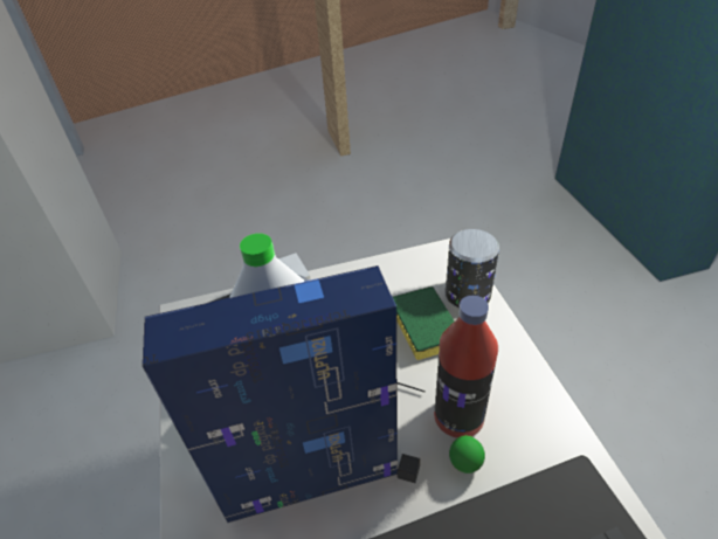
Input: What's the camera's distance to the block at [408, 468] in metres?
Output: Approx. 0.627 m
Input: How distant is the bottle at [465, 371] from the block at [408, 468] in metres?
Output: Approx. 0.144 m
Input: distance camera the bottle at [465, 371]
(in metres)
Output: Approx. 0.580 m
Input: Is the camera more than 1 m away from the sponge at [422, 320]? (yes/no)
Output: No
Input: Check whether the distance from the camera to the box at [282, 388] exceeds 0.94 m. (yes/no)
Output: No
